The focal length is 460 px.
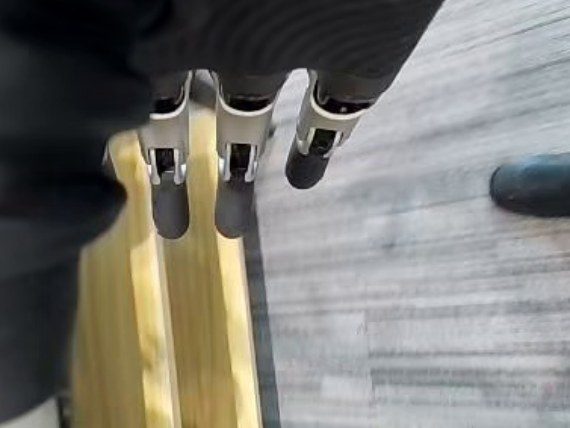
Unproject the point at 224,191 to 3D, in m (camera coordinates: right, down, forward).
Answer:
(-0.024, -0.009, 0.178)

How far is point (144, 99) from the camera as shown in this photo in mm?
60

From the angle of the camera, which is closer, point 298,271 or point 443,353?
point 443,353

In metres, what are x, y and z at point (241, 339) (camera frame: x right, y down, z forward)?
(-0.055, 0.159, 0.564)

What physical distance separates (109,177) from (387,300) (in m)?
0.562

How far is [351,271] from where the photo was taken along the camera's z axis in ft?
2.003

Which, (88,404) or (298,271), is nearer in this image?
(88,404)

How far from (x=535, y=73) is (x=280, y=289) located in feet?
1.255

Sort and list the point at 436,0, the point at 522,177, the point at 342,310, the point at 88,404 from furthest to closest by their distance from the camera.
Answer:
the point at 342,310
the point at 522,177
the point at 88,404
the point at 436,0

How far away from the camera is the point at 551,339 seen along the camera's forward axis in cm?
52.4

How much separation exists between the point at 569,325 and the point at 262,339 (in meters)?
0.358

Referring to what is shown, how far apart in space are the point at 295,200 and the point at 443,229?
0.190m

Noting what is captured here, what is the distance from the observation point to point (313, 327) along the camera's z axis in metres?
0.626

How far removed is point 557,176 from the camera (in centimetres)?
51.1

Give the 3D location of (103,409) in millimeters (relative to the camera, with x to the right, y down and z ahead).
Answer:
(-172, 186, 401)

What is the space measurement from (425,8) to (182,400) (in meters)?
0.580

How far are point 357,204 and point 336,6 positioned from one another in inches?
21.56

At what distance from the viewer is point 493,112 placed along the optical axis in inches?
22.02

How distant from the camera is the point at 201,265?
0.578 metres

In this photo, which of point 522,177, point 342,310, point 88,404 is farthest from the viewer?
point 342,310

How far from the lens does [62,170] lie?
5.1 centimetres

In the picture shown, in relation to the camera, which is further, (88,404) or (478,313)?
(478,313)

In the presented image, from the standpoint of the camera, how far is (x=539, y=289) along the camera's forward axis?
1.744ft
